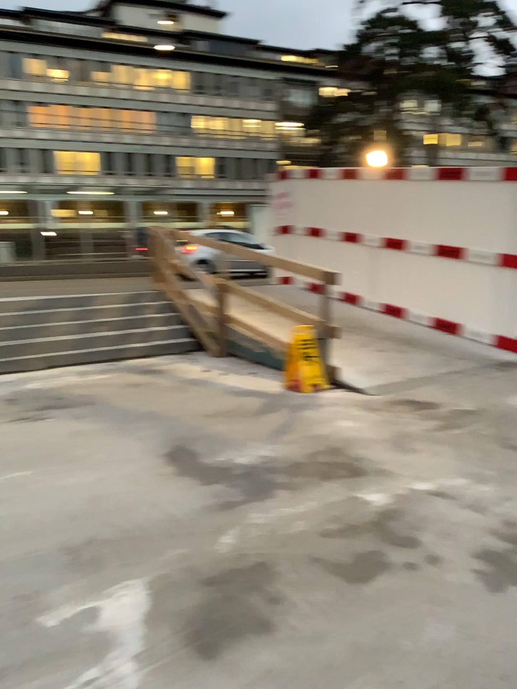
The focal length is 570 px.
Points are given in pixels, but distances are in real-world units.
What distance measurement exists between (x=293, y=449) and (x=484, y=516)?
52.4 inches

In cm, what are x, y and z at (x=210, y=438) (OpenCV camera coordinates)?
(-34, 74, 413)

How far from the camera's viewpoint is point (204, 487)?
337cm

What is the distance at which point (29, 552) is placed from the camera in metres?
2.71

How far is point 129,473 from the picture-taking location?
3557 millimetres

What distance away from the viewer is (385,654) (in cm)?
201

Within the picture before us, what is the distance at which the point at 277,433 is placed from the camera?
166 inches

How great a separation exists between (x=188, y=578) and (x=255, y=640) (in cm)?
49

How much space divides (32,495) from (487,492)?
2603 mm

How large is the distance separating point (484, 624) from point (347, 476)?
4.48 ft

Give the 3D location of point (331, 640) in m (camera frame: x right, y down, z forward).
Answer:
(0.27, 1.11, 2.08)

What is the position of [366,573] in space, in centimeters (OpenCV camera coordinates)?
(47, 102, 248)

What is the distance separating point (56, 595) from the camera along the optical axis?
239 centimetres

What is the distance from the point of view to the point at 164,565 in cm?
259

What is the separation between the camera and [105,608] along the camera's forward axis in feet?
7.54

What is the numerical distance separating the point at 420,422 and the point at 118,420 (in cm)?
236

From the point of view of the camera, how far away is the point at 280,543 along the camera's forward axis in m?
2.74
